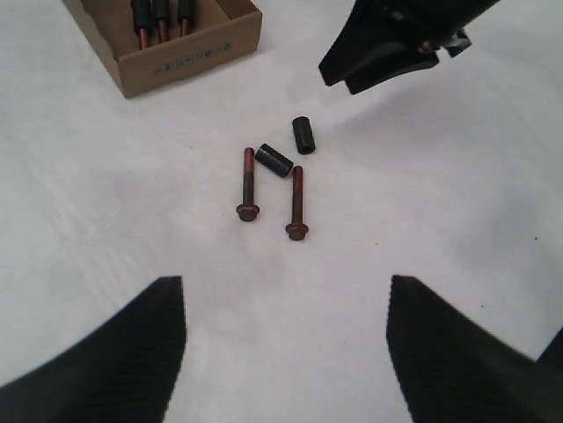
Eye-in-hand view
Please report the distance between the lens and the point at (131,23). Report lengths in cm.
44.2 cm

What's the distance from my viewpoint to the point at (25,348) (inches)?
11.9 in

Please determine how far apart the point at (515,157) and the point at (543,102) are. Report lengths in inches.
3.8 in

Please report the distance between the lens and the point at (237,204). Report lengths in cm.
37.7 cm

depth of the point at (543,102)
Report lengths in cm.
50.2 cm

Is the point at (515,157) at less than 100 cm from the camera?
yes

